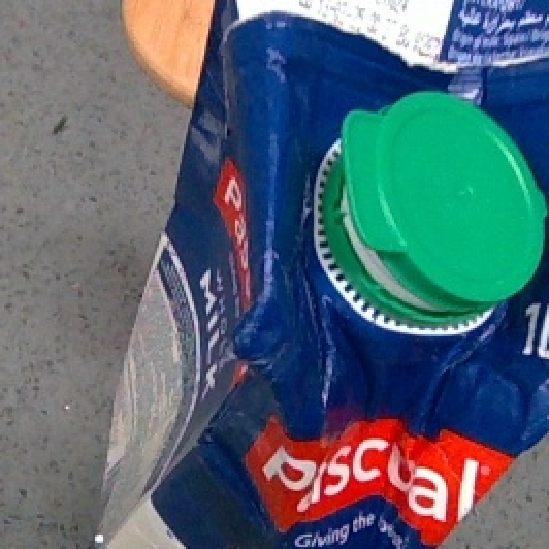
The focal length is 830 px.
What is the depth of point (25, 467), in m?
0.275
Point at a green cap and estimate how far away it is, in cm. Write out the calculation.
Position in the image: (444, 195)
Endpoints: (396, 102), (465, 318)
Apparent size = sqrt((465 - 396)^2 + (318 - 102)^2) = 227 px
True size ≈ 3.0 cm
Distance from the camera = focal length * true size / apparent size = 830 * 3.0 / 227 = 11.0 cm
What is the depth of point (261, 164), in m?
0.112
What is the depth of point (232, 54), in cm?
12.0
